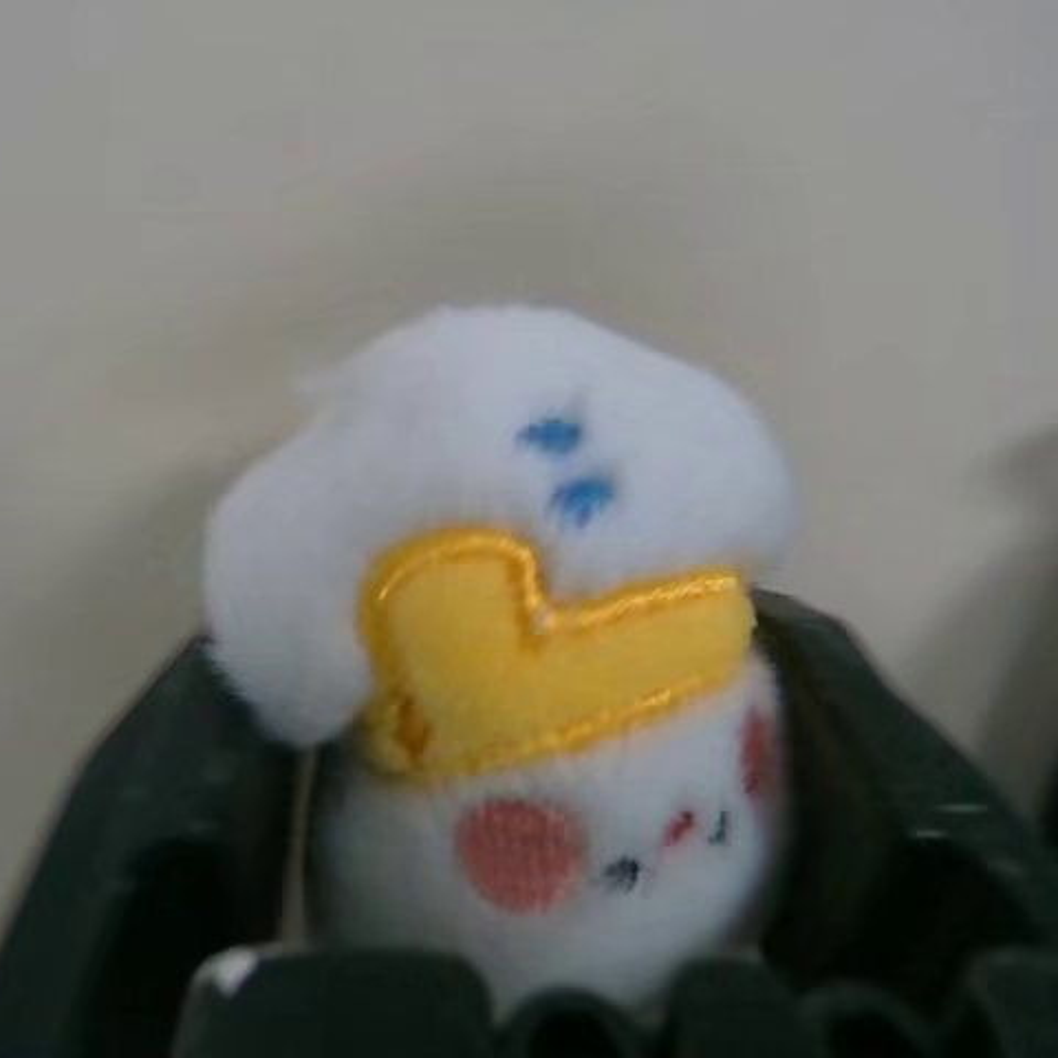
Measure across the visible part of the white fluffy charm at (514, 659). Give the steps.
Physical size ≈ 4.9 cm
Opposite edges: (214, 650), (764, 667)
Apparent size = √((764 - 214)² + (667 - 650)²) = 550 px
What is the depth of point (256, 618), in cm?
7.2
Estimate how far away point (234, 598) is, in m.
0.07
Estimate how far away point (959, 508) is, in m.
0.12
